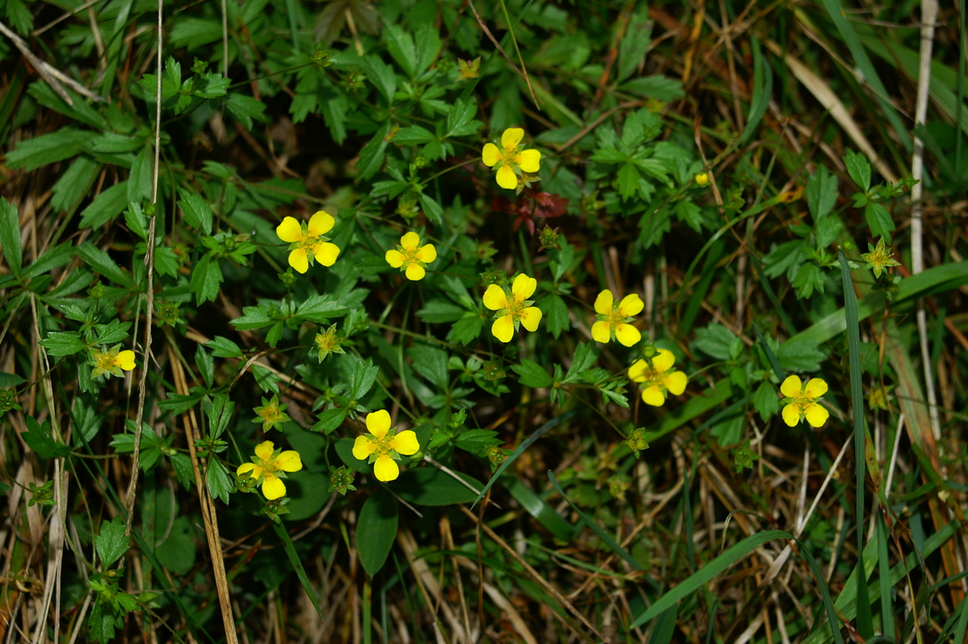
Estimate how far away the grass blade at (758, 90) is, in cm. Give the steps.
Endpoints: (755, 35), (742, 144)
Physical span ≈ 1.8 cm
Span in the image = √((755 - 742)² + (144 - 35)²) = 110 px
Focal length ≈ 3220 px
Distance = focal length · physical span / span in the image = 3220 · 1.8 / 110 = 52.7 cm
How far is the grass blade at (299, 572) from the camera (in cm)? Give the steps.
Endpoints: (274, 521), (323, 617)
Physical span ≈ 1.9 cm
Span in the image = √((323 - 274)² + (617 - 521)²) = 108 px
Distance = focal length · physical span / span in the image = 3220 · 1.9 / 108 = 56.6 cm
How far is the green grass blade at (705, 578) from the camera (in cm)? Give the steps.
Endpoints: (632, 623), (788, 532)
Physical span ≈ 3.1 cm
Span in the image = √((788 - 632)² + (623 - 532)²) = 181 px
Distance = focal length · physical span / span in the image = 3220 · 3.1 / 181 = 55.1 cm
